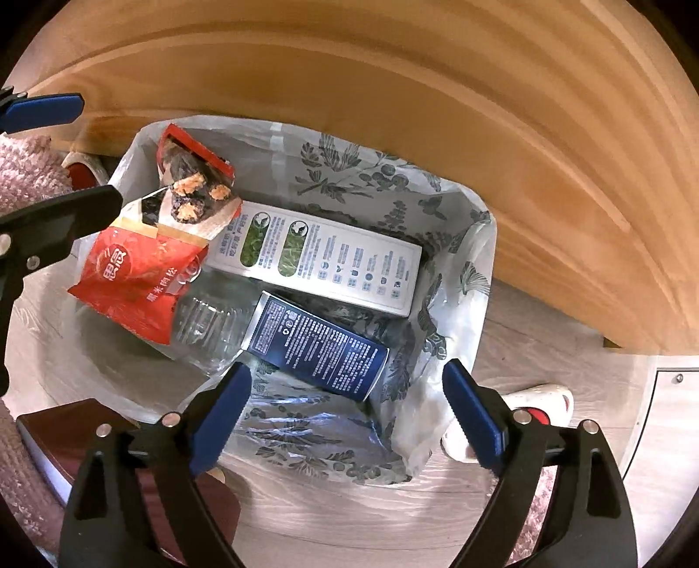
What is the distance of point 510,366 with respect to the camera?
356 mm

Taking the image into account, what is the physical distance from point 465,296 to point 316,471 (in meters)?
0.134

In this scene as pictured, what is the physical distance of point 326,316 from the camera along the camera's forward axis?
251 millimetres

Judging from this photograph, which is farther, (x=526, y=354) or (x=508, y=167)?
(x=526, y=354)

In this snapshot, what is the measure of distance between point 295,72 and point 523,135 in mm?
118

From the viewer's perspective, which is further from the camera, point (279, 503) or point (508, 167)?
point (279, 503)

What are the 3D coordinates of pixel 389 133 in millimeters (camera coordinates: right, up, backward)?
(24, 89, -133)

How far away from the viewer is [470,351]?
14.1cm

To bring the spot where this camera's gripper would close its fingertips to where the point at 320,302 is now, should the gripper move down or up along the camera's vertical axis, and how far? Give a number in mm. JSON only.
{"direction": "up", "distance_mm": 25}

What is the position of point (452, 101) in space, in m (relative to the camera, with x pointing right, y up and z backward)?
(0.048, 0.087, -0.095)

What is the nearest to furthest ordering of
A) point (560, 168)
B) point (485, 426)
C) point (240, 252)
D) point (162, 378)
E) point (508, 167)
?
point (485, 426), point (560, 168), point (508, 167), point (162, 378), point (240, 252)

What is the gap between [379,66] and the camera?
0.088 meters

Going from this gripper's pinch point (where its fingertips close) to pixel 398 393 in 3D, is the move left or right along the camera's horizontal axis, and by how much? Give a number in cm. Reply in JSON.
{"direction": "right", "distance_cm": 3.3}

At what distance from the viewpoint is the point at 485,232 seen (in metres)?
0.153

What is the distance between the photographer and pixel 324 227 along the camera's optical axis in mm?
239

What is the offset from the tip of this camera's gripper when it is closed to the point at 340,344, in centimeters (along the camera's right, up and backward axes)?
(-0.8, -1.4, -11.3)

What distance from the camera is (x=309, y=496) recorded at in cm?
29.4

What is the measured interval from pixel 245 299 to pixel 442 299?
0.173 meters

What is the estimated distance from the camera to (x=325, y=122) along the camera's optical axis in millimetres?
138

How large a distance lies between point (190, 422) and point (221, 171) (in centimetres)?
17.6

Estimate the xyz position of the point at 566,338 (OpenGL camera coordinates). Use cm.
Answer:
(41.9, -9.3, -38.3)

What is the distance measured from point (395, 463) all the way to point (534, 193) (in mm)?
185

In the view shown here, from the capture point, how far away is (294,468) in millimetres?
125

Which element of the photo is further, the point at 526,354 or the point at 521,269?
the point at 526,354

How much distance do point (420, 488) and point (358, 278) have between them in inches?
13.22

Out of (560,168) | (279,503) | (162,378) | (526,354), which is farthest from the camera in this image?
(526,354)

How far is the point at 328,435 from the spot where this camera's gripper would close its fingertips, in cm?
7.6
